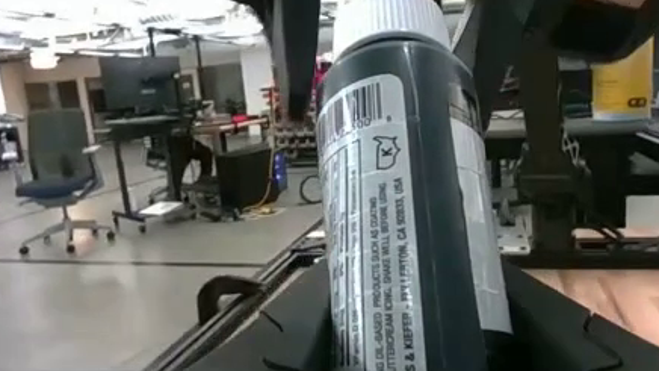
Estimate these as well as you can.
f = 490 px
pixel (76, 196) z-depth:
149.7 in
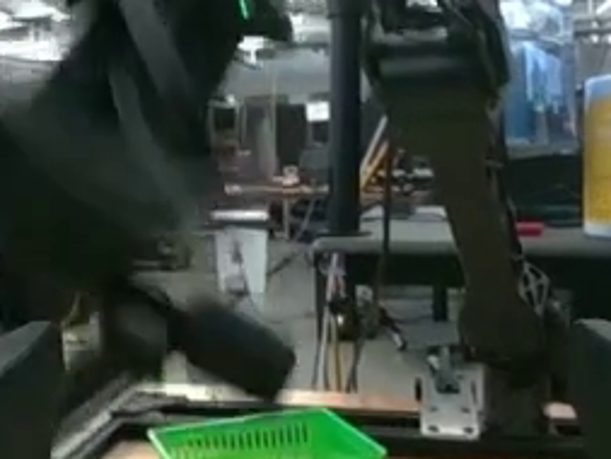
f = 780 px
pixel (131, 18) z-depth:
9.1 in
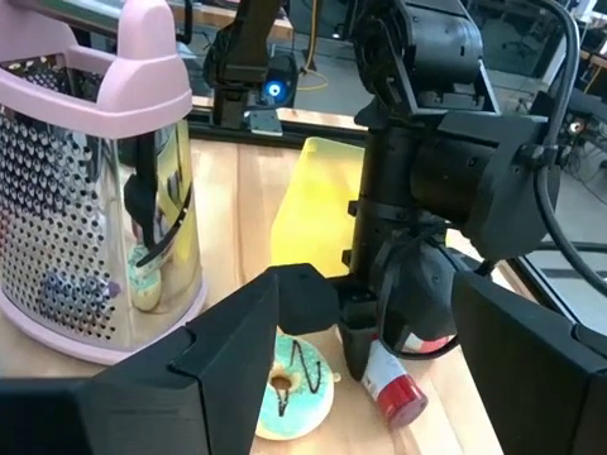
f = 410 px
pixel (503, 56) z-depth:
193.7 in
